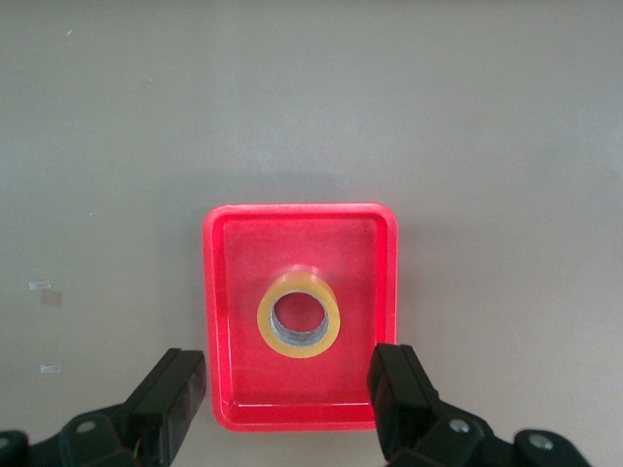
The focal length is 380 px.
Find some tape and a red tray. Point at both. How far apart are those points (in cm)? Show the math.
Tape: at (297, 344), depth ~ 51.8 cm
Red tray: at (267, 389), depth ~ 57.1 cm
Difference in the image plane ~ 9.7 cm
Depth difference = 57.1 - 51.8 = 5.3 cm
Total distance = sqrt(difference in the image plane**2 + depth difference**2) = sqrt(9.7**2 + 5.3**2) = 11.1 cm
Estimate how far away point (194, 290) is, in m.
0.55
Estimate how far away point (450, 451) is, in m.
0.12
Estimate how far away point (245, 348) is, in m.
0.56
